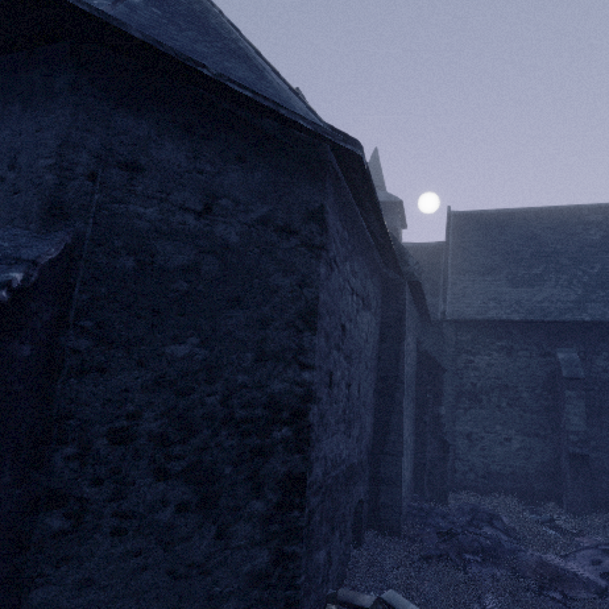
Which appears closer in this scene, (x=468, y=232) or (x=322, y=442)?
(x=322, y=442)

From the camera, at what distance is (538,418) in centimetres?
1525

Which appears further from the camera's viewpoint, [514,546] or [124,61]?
[514,546]

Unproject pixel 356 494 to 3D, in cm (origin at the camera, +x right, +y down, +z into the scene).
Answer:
(110, 398, 872)

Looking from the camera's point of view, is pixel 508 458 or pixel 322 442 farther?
pixel 508 458

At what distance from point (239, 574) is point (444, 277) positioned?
15.9 metres

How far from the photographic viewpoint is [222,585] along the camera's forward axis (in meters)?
4.70

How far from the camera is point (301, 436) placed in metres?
5.45

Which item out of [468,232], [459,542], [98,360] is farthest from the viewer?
[468,232]

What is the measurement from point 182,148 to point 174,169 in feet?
1.00

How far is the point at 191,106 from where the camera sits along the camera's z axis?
17.5ft

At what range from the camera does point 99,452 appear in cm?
431

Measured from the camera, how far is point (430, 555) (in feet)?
30.0

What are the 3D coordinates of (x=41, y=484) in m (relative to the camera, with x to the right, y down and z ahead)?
(-2.44, 1.68, 4.04)

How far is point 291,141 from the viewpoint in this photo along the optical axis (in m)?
6.04

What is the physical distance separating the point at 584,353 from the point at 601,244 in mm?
5710

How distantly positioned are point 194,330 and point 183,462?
1459 mm

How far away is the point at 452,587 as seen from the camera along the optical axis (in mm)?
7511

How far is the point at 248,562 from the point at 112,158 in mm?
4814

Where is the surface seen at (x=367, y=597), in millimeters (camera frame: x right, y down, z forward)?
(966, 4469, 6342)

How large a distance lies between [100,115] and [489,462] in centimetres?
1622

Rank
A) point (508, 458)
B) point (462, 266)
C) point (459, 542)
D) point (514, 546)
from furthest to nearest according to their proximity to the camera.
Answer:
point (462, 266)
point (508, 458)
point (514, 546)
point (459, 542)

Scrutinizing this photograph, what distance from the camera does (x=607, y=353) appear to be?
14967mm
